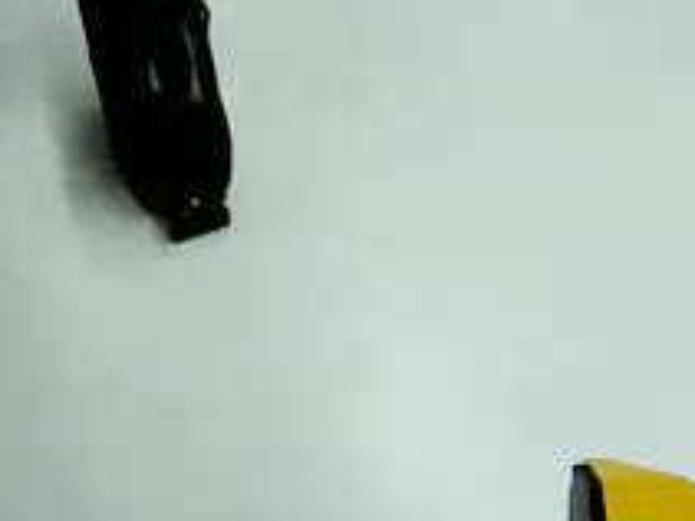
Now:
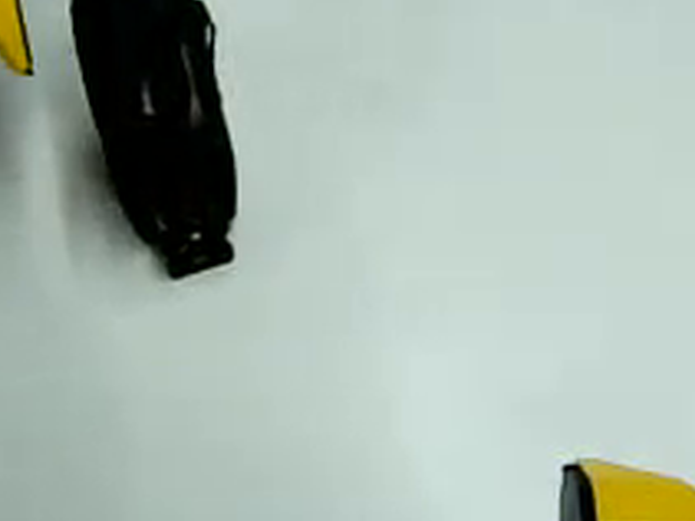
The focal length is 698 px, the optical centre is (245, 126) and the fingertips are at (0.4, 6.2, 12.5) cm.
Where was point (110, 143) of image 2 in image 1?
[113, 122]
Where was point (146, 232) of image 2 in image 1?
[148, 200]
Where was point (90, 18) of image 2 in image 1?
[97, 6]
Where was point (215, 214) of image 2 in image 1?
[212, 185]
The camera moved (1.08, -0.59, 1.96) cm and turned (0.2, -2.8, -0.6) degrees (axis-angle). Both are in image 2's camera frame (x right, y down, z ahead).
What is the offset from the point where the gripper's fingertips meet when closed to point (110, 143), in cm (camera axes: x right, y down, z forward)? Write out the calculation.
In image 1: (113, 122)
Lens distortion: small
Corrected for the turn = (113, 122) rotated by (-0.2, 2.8, 0.6) degrees = (148, 123)
Parallax in x = 148 - 110 = 38 px
Pixels from centre = 148 - 245 = -97 px
Depth = (focal length * move right - pixels from centre * move ahead) / parallax = (698 * 1.08 - (-97) * 1.96) / 38 = (753.84 - (-190.12)) / 38 = 943.96 / 38 = 24.8 cm
Right of the camera = (x - centre x) * depth / focal length = (110 - 245) * 24.8 / 698 = -4.8 cm
Down from the camera = (y - centre y) * depth / focal length = (143 - 126) * 24.8 / 698 = 0.6 cm
Offset = (right, down, depth) - fingertips = (-4.8, 0.6, 24.8) - (0.4, 6.2, 12.5) = (-5.2, -5.6, 12.3) cm
Between the fingers? no
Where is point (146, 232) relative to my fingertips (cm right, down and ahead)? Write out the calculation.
In image 1: (148, 200)
Lens distortion: small
Corrected for the turn = (148, 200) rotated by (-0.2, 2.8, 0.6) degrees = (182, 201)
Parallax in x = 182 - 146 = 36 px
Pixels from centre = 182 - 245 = -63 px
Depth = (focal length * move right - pixels from centre * move ahead) / parallax = (698 * 1.08 - (-63) * 1.96) / 36 = (753.84 - (-123.48)) / 36 = 877.32 / 36 = 24.4 cm
Right of the camera = (x - centre x) * depth / focal length = (146 - 245) * 24.4 / 698 = -3.5 cm
Down from the camera = (y - centre y) * depth / focal length = (232 - 126) * 24.4 / 698 = 3.7 cm
Offset = (right, down, depth) - fingertips = (-3.5, 3.7, 24.4) - (0.4, 6.2, 12.5) = (-3.9, -2.5, 11.9) cm
Between the fingers? no
